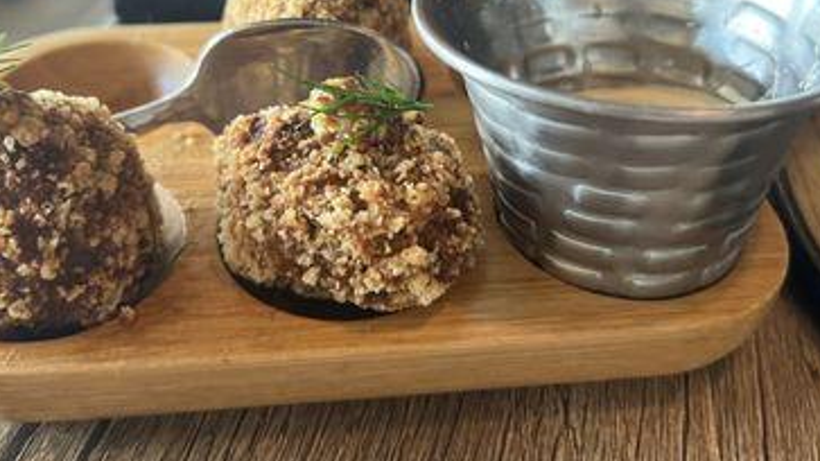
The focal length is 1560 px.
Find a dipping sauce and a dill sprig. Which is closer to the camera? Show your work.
Dipping sauce: at (651, 96), depth ≈ 29.8 cm
Dill sprig: at (362, 105), depth ≈ 26.5 cm
Compare the depths: 26.5 < 29.8
Closer to the camera: dill sprig
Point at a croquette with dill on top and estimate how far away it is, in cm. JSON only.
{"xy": [25, 209], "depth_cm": 25.3}
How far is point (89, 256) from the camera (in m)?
0.255
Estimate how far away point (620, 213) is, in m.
0.255
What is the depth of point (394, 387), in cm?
25.7
